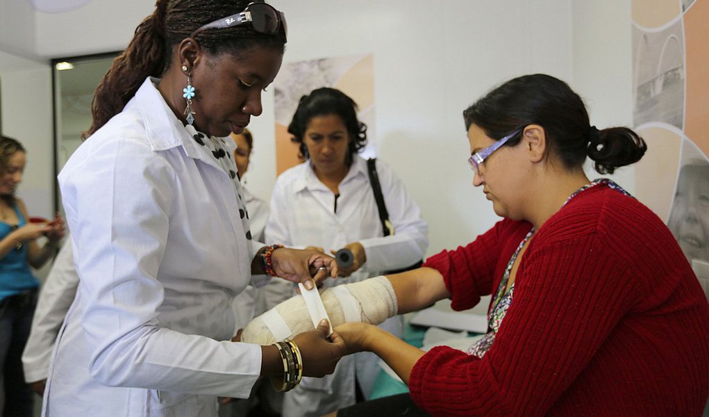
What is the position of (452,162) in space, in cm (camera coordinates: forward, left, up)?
(283, -53, 25)

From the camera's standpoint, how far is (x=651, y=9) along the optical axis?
1531 mm

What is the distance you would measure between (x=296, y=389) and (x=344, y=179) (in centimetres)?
90

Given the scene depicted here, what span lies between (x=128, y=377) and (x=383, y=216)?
1.59 m

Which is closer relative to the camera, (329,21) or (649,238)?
(649,238)

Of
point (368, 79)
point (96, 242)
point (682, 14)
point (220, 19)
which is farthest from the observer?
point (368, 79)

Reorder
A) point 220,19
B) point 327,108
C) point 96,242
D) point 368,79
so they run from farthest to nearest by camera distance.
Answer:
point 368,79, point 327,108, point 220,19, point 96,242

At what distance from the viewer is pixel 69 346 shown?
107 cm

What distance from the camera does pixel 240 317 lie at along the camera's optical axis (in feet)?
7.36

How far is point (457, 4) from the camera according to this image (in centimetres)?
277

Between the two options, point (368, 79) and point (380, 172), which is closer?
point (380, 172)

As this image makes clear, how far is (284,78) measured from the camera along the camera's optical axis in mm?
3088

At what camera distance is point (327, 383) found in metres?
2.10

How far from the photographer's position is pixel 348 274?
1.76 metres

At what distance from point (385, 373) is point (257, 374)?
43.5 inches

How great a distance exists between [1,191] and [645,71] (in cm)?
265

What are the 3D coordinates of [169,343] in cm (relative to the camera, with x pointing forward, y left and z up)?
(85, 30, -22)

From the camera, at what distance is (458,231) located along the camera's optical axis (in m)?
2.85

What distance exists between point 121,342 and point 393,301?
77 cm

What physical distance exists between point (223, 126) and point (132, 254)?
0.36 metres

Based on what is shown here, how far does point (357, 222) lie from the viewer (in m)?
2.28

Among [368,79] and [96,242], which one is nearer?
[96,242]

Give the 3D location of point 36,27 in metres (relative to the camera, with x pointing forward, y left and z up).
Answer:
(3.48, 2.12, 1.20)
